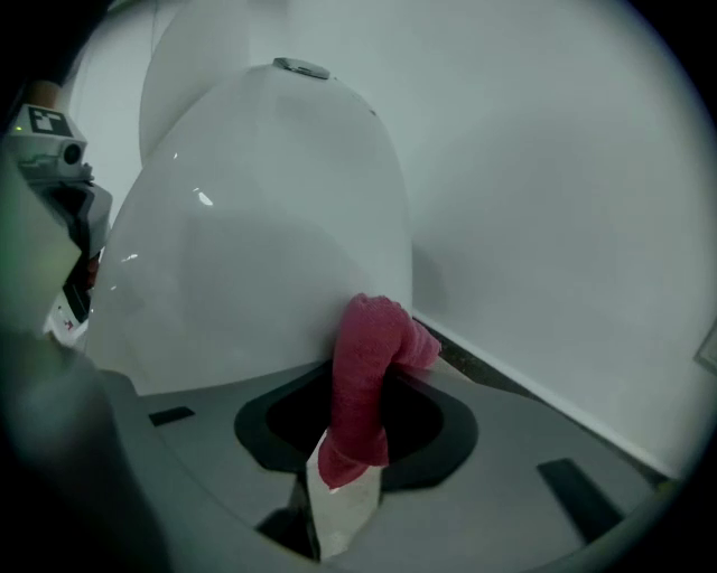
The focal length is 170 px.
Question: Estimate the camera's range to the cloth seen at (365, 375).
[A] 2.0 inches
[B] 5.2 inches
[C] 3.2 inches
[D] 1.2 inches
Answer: C

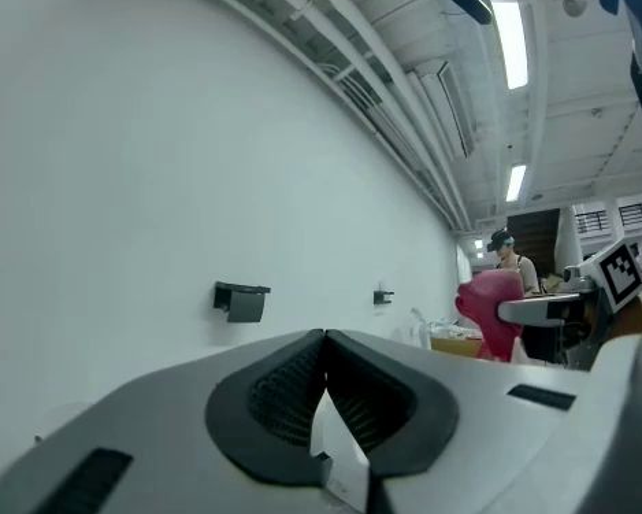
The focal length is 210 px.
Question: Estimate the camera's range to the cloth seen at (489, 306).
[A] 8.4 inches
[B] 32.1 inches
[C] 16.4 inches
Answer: A

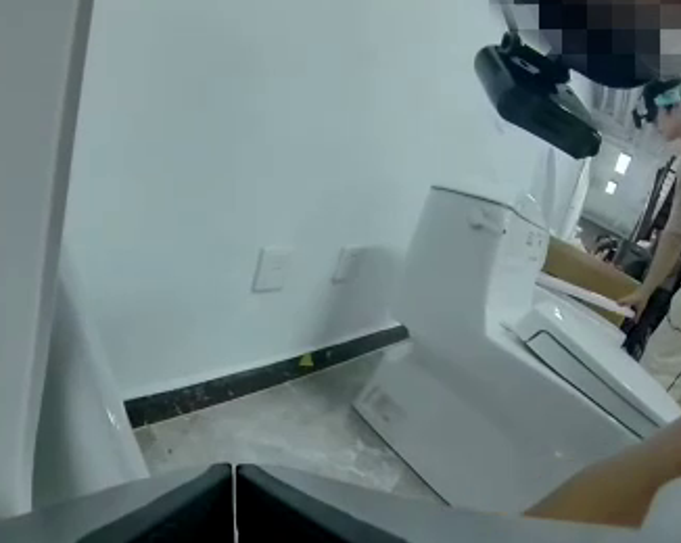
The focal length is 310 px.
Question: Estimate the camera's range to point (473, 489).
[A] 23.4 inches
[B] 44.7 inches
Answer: A

